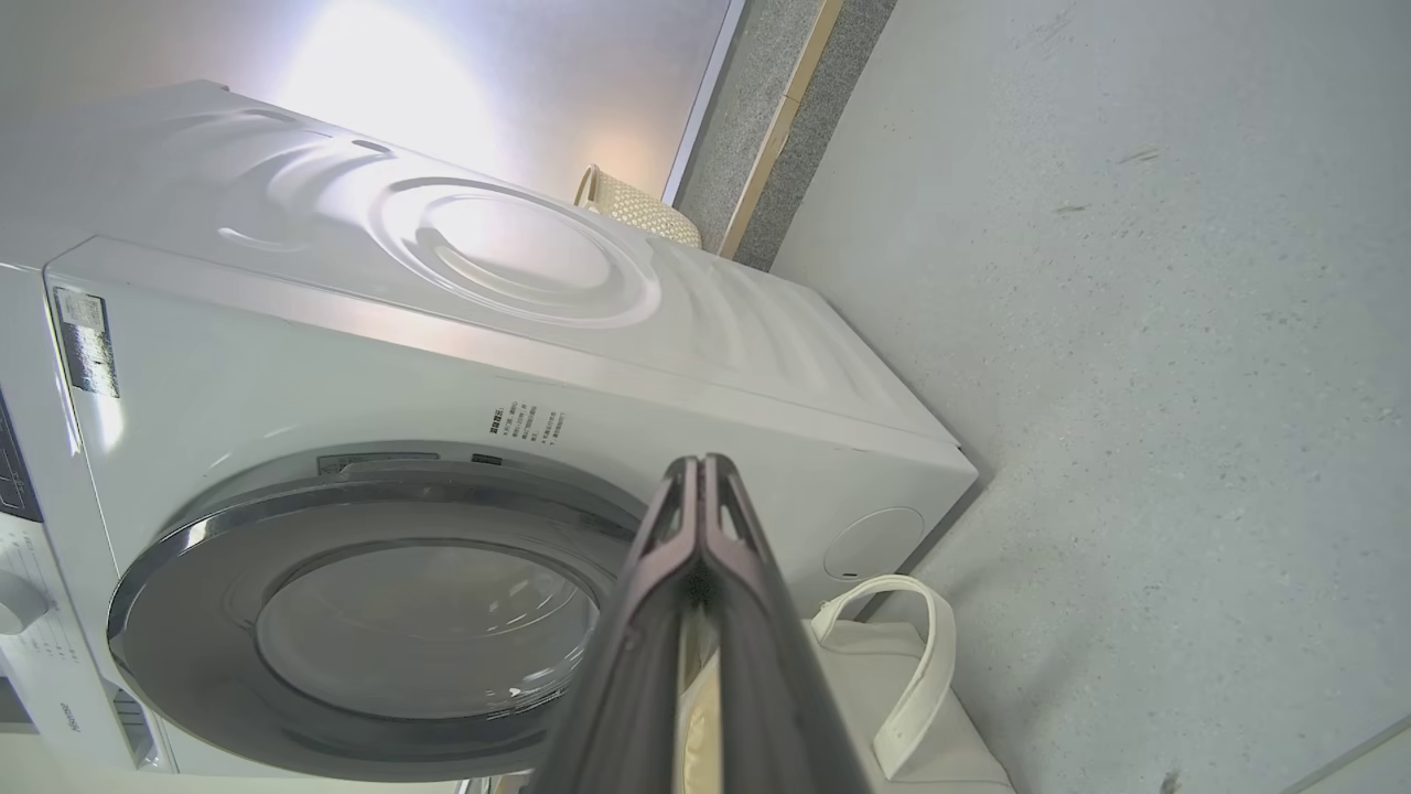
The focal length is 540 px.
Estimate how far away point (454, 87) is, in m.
1.137
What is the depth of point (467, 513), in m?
0.384
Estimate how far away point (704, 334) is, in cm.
55.0
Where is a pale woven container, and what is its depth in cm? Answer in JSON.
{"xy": [641, 203], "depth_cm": 105.9}
